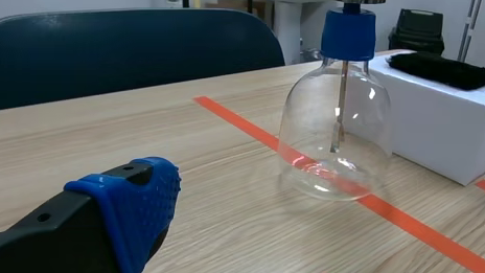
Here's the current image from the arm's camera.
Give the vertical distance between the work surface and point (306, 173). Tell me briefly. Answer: Its height is 0.023 m.
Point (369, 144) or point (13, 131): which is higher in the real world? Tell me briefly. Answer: Point (369, 144) is higher.
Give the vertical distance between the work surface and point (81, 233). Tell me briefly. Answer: It's 0.127 m up.
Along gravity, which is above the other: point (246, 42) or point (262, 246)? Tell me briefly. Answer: It's point (246, 42).
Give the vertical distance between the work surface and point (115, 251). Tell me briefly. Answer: Its height is 0.117 m.
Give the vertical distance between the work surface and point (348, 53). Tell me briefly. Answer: Its height is 0.114 m.
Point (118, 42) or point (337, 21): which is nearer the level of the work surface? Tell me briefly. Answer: It's point (118, 42).
